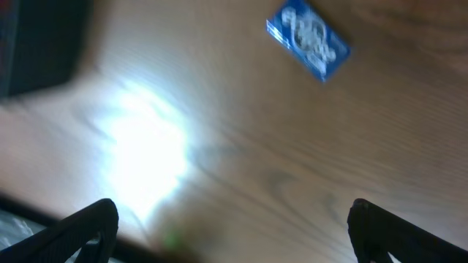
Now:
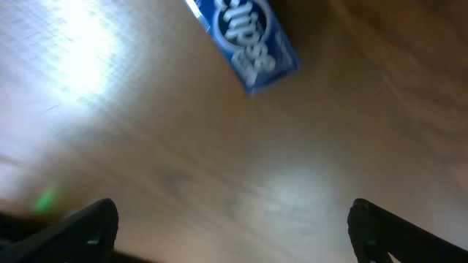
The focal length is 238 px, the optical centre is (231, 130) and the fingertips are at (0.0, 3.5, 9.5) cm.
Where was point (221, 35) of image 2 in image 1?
[298, 46]
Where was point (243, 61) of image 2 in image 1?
[314, 58]
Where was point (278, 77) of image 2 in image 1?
[340, 62]
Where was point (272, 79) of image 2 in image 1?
[336, 66]
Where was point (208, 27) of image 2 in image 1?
[288, 44]
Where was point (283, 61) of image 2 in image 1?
[340, 50]
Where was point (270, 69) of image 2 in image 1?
[333, 58]
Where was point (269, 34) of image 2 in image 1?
[326, 37]
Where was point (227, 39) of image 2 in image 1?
[302, 48]
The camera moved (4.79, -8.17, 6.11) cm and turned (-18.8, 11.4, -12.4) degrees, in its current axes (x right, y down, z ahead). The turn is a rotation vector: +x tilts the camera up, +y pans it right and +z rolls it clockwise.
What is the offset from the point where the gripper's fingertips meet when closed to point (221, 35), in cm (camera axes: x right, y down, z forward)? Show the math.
Same point in image 1: (298, 46)
Lens distortion: small
Corrected for the turn = (298, 46) rotated by (18.8, -11.4, 12.4) degrees = (284, -35)
Disparity in y = -35 - 35 = -70 px
Pixels from centre = -35 - 130 = -165 px
Depth = (focal length * move down - pixels from centre * move ahead) / disparity = (238 * (-8.17) - (-165) * 6.11) / (-70) = (-1944.46 - (-1008.15)) / (-70) = -936.31 / (-70) = 13.4 cm
Right of the camera = (x - centre x) * depth / focal length = (221 - 231) * 13.4 / 238 = -0.6 cm
Down from the camera = (y - centre y) * depth / focal length = (35 - 130) * 13.4 / 238 = -5.3 cm
Offset = (right, down, depth) - fingertips = (-0.6, -5.3, 13.4) - (0.0, 3.5, 9.5) = (-0.6, -8.8, 3.9) cm
If I closed now, would that point be between the fingertips? no
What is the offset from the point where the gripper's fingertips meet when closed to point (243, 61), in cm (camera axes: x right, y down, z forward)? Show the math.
Same point in image 1: (314, 58)
Lens distortion: small
Corrected for the turn = (314, 58) rotated by (18.8, -11.4, 12.4) degrees = (296, -14)
Disparity in y = -14 - 61 = -75 px
Pixels from centre = -14 - 130 = -144 px
Depth = (focal length * move down - pixels from centre * move ahead) / disparity = (238 * (-8.17) - (-144) * 6.11) / (-75) = (-1944.46 - (-879.84)) / (-75) = -1064.62 / (-75) = 14.2 cm
Right of the camera = (x - centre x) * depth / focal length = (243 - 231) * 14.2 / 238 = 0.7 cm
Down from the camera = (y - centre y) * depth / focal length = (61 - 130) * 14.2 / 238 = -4.1 cm
Offset = (right, down, depth) - fingertips = (0.7, -4.1, 14.2) - (0.0, 3.5, 9.5) = (0.7, -7.6, 4.7) cm
If I closed now, would that point be between the fingertips? no
